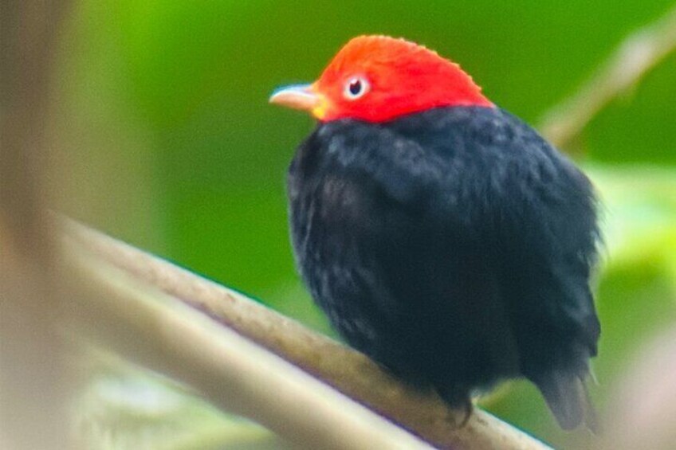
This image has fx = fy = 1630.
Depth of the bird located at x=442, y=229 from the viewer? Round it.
31 centimeters
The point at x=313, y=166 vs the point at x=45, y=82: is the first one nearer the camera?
No
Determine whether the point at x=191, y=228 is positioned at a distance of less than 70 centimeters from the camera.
Yes
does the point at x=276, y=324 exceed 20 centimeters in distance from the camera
Yes
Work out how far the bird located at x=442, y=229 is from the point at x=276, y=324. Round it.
4 centimeters
